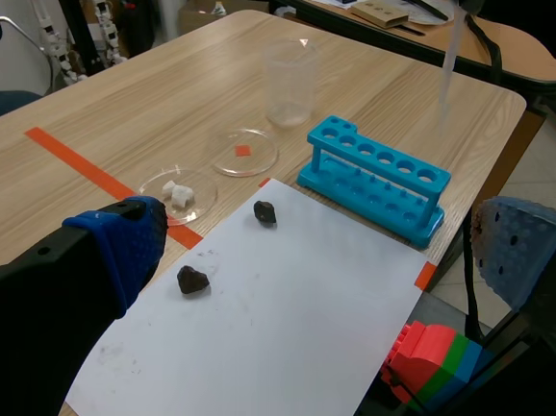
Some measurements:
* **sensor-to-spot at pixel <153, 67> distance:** 65.3 cm.
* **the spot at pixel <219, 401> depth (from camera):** 28.5 cm.
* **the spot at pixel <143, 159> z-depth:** 48.3 cm.
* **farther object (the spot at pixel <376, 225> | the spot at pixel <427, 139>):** The spot at pixel <427, 139>.
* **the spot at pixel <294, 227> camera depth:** 40.7 cm.
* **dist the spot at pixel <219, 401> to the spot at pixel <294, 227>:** 18.7 cm.
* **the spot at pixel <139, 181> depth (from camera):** 45.6 cm.
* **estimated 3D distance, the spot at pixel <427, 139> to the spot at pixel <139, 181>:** 38.4 cm.
